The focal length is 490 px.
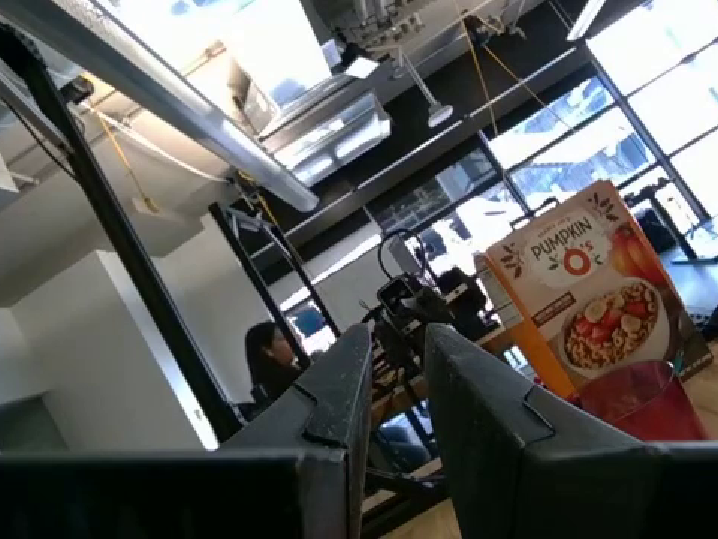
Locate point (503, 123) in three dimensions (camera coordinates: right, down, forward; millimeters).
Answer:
(1469, -1483, 4969)

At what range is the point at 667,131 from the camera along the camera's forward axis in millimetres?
4613

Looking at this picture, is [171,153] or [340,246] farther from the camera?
[340,246]

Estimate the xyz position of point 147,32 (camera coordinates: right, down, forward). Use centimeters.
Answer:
(-117.0, -131.1, 270.2)

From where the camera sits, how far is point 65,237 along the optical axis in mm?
4143

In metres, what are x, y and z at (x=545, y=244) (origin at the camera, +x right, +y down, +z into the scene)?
(0.254, -0.034, 0.668)

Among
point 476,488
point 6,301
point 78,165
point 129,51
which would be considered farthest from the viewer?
point 6,301

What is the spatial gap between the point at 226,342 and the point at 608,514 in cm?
510.5

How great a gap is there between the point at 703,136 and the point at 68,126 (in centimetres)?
537.1

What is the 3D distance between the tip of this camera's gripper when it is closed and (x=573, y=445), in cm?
5.2

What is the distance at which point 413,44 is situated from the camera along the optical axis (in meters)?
4.120

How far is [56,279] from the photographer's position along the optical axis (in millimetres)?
4443

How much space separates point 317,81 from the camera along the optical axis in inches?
140.03

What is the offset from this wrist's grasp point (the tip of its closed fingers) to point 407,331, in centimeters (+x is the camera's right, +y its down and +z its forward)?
(5.1, 6.2, 52.8)

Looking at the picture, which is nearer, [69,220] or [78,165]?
[78,165]

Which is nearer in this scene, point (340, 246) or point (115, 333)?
point (115, 333)

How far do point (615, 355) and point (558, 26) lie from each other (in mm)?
5059

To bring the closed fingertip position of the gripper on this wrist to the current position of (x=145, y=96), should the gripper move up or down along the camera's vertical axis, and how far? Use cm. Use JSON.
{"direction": "up", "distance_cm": 89.3}

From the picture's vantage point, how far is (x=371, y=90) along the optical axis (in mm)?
4211

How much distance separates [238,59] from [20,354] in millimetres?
3299

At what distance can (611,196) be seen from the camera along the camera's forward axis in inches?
26.55

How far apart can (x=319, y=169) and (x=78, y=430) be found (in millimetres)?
3165

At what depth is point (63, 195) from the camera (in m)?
3.705

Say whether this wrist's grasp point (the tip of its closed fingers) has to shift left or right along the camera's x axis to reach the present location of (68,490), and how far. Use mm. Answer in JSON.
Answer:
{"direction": "left", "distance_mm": 32}

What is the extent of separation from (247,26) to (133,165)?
1.584 m

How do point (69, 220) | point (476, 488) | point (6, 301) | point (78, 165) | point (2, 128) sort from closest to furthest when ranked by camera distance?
point (476, 488) < point (78, 165) < point (2, 128) < point (69, 220) < point (6, 301)

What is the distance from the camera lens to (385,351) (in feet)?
2.058
